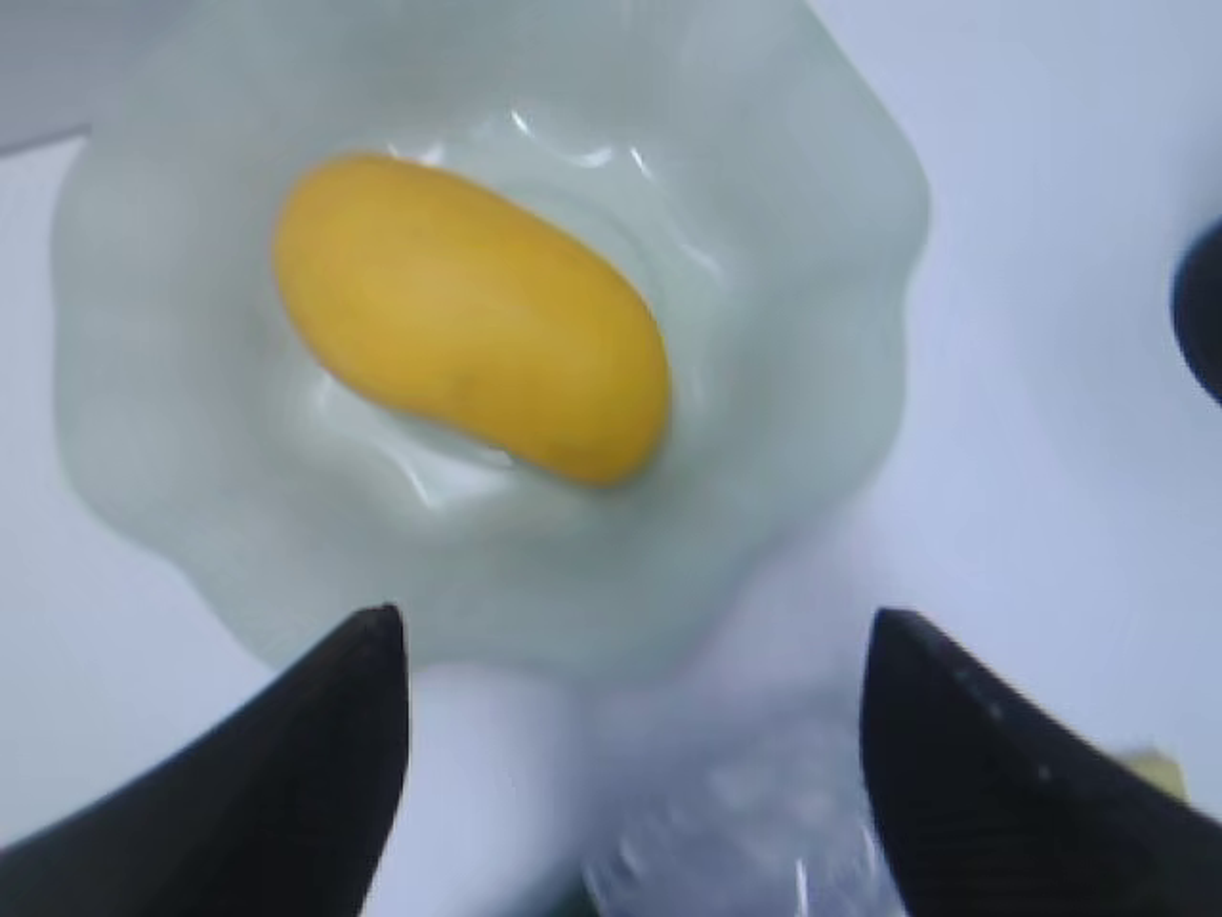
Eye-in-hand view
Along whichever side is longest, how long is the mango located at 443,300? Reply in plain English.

Measured end to end, the mango located at 443,300 is approximately 4.1 in.

